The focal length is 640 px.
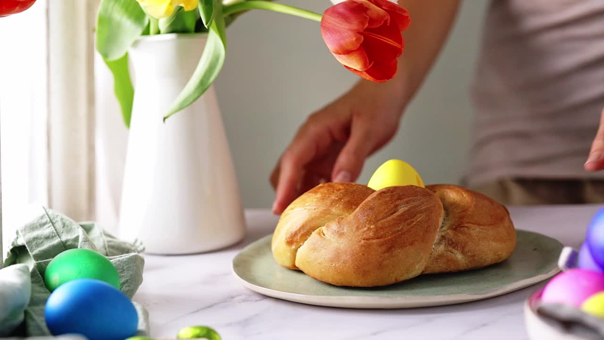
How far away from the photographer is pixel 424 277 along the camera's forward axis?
0.55 meters

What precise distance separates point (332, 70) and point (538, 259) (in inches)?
45.4

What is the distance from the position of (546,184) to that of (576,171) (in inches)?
2.4

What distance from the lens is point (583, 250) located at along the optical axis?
0.42 m

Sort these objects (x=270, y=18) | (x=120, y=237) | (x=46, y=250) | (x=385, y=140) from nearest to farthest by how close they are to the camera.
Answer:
(x=46, y=250)
(x=120, y=237)
(x=385, y=140)
(x=270, y=18)

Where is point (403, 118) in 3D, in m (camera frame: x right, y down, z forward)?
(0.28, -0.14, 1.77)

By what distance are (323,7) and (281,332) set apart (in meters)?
1.35

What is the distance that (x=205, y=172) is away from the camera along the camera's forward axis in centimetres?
69

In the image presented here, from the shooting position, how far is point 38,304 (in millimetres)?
448

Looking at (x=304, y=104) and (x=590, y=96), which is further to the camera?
(x=304, y=104)

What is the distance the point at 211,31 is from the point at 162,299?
0.26 m

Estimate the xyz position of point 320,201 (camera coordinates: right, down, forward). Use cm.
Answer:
(2, 3, 57)

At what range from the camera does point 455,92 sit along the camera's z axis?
5.77ft

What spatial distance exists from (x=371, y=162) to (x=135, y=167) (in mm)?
1151

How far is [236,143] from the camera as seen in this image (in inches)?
67.0

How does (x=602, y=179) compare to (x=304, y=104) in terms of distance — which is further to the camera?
(x=304, y=104)

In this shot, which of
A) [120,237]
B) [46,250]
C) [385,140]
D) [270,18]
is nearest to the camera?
[46,250]

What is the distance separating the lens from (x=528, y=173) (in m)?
1.18

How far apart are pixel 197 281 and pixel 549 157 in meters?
0.79

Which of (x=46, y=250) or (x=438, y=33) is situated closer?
(x=46, y=250)

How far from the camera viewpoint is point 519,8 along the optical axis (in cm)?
115

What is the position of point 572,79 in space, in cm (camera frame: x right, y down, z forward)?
(48, -16, 113)

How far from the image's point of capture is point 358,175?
2.94 ft
